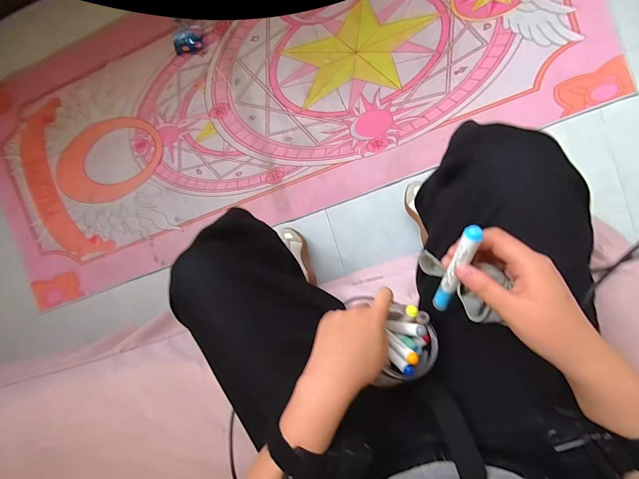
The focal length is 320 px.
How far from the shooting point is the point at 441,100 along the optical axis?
0.905 m

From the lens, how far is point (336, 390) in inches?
12.22

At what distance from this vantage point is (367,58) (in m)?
0.906

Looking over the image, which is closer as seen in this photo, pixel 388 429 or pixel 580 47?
pixel 388 429

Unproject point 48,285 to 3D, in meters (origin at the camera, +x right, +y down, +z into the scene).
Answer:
(-0.901, 0.152, 1.058)

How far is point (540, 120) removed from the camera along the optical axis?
0.883 meters

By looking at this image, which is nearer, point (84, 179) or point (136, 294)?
point (84, 179)

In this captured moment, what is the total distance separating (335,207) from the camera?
974mm

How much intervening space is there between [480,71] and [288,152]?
1.921 feet

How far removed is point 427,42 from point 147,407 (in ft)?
3.577

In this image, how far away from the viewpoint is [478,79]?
889mm

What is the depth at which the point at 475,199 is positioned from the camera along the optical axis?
15.88 inches

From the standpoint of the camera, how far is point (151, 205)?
102.2 centimetres

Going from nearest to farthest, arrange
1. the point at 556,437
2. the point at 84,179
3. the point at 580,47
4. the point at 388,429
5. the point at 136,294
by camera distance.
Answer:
the point at 556,437 < the point at 388,429 < the point at 580,47 < the point at 84,179 < the point at 136,294

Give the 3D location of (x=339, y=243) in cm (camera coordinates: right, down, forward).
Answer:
(6.2, 1.3, 98.9)

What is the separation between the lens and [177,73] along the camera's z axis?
977 millimetres

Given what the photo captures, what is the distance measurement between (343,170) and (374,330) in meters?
0.686

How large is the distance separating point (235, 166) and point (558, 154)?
0.834 meters

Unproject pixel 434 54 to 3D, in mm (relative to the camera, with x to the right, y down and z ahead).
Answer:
(323, -519, 892)

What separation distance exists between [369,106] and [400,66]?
5.32 inches

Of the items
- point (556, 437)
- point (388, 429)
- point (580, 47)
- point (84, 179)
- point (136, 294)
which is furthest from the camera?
point (136, 294)

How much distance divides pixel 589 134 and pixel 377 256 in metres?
0.667

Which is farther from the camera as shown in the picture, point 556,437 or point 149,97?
point 149,97
